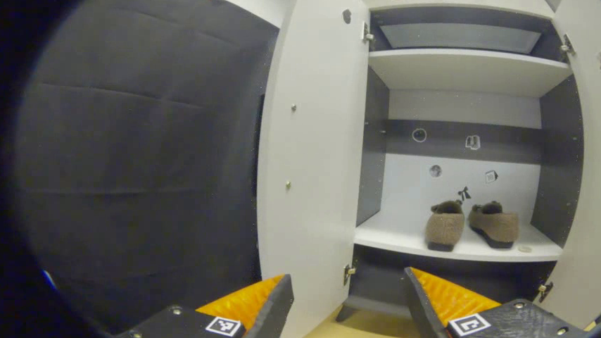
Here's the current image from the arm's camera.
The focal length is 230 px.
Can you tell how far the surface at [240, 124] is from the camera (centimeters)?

112.7 centimeters.

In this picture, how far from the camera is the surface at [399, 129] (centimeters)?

67.7 centimeters.

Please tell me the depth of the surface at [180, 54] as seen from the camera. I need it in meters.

0.792 meters.

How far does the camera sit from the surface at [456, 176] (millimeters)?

583 millimeters.

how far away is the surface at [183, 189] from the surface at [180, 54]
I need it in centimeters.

68.6 centimeters.

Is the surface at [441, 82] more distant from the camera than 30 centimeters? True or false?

True.

